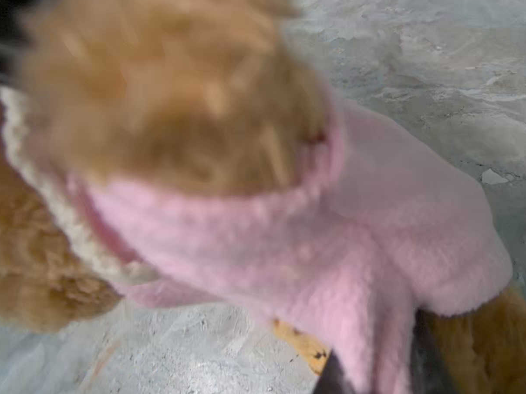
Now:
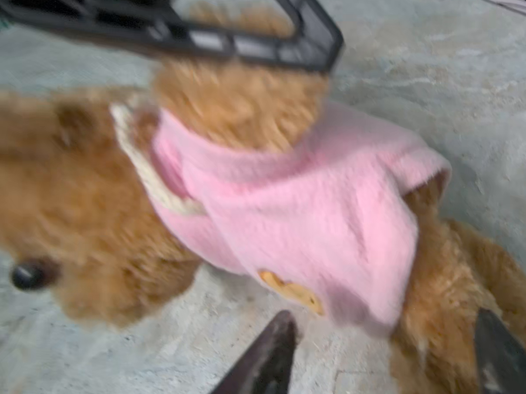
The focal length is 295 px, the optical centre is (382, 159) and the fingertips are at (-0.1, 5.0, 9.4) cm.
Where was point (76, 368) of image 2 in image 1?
[159, 338]
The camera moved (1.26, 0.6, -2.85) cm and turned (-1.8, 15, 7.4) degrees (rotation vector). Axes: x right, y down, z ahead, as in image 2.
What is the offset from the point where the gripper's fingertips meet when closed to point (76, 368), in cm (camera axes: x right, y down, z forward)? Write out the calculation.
Same point in image 1: (159, 338)
Lens distortion: small, but non-square pixels can throw off triangulation
Estimated depth ≈ 19.2 cm
Right of the camera ≈ -20.0 cm
Down from the camera ≈ 12.8 cm
Offset = (right, down, depth) - fingertips = (-20.0, 12.8, 19.2) - (-0.1, 5.0, 9.4) = (-19.9, 7.8, 9.8) cm
Is that point where the fingertips would close? no
